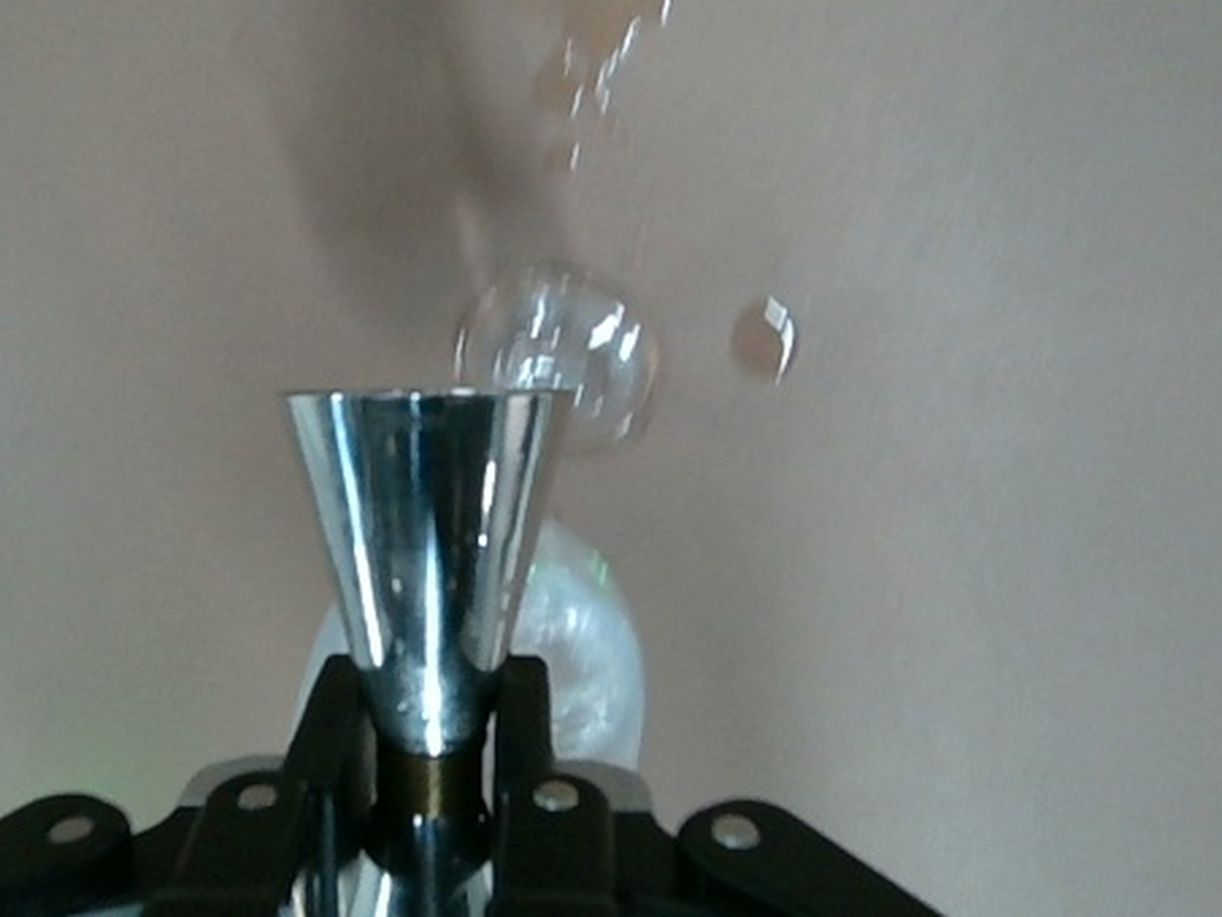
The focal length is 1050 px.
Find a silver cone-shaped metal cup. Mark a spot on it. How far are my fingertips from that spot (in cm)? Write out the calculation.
Where the fingertips would meet: pixel (432, 759), depth ≈ 16.4 cm
Silver cone-shaped metal cup: pixel (425, 480), depth ≈ 13.1 cm
Ahead = object depth − fingertip depth = 13.1 − 16.4 = -3.3 cm
Right of the fingertips ≈ 0.1 cm
Down from the fingertips ≈ -4.8 cm
Distance = √(ahead² + right² + down²) = √((-3.3)² + 0.1² + (-4.8)²) = 5.8 cm
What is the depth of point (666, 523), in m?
0.384
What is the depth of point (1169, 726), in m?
0.395
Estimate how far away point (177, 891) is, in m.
0.095
